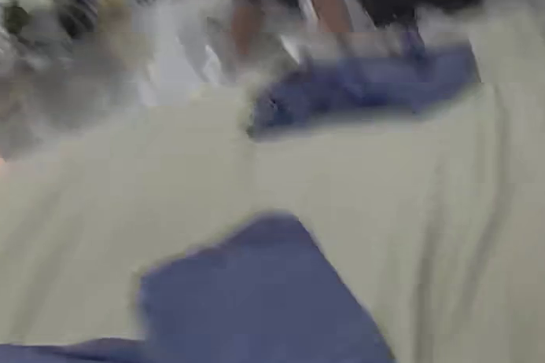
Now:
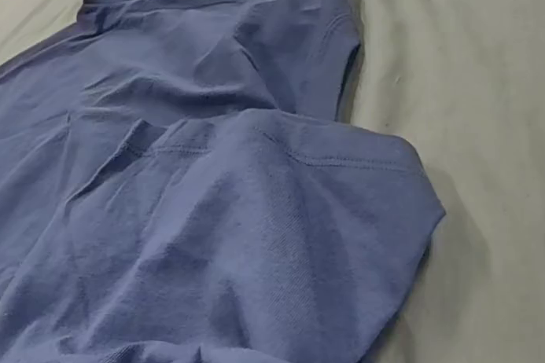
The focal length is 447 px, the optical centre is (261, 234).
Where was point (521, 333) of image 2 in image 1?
out of view
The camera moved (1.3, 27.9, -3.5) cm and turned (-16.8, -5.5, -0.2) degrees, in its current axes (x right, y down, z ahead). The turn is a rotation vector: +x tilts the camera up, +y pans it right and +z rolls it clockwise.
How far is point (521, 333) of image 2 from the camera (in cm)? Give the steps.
Same point in image 1: out of view, so can't triangulate
Depth ≈ 12.3 cm
